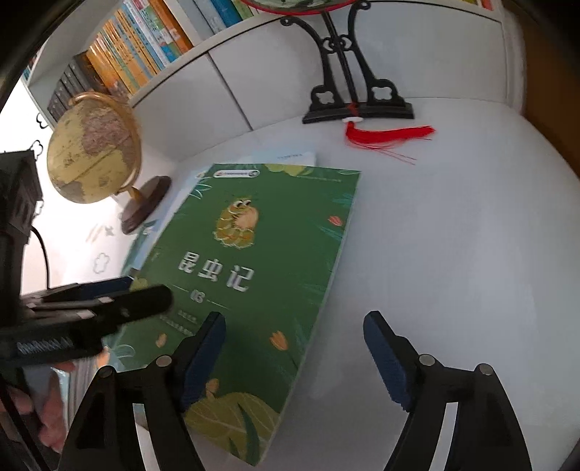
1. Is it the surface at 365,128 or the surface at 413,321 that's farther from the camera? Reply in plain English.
the surface at 365,128
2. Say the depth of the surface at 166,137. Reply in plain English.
Somewhere near 33.5 cm.
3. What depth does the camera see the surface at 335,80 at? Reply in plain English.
Maybe 21.3 cm.
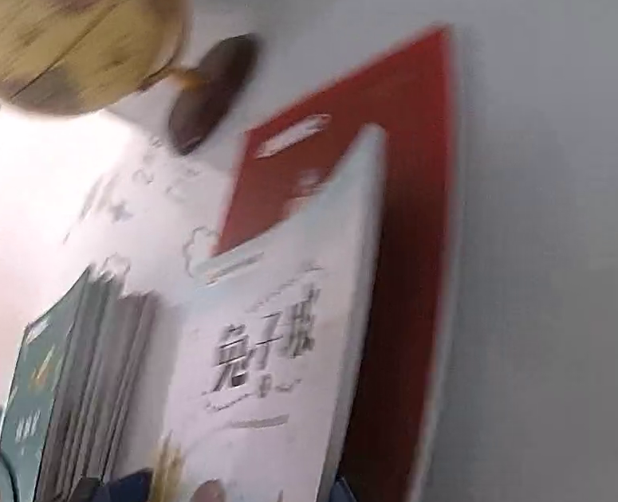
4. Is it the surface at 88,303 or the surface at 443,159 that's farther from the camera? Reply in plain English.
the surface at 88,303
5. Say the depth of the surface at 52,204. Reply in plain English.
Somewhere near 154.4 cm.
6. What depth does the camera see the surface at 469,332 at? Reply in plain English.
Maybe 14.6 cm.
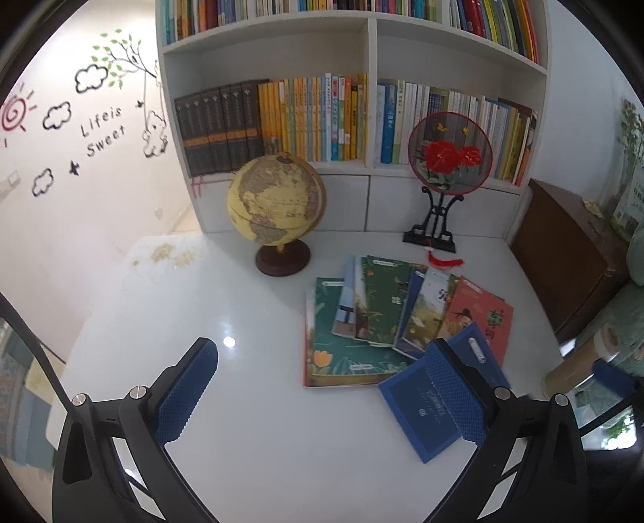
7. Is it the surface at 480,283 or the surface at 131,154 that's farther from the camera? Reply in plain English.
the surface at 131,154
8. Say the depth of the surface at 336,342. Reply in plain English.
Somewhere near 41.1 cm.
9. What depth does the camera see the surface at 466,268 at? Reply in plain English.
Maybe 54.8 cm.
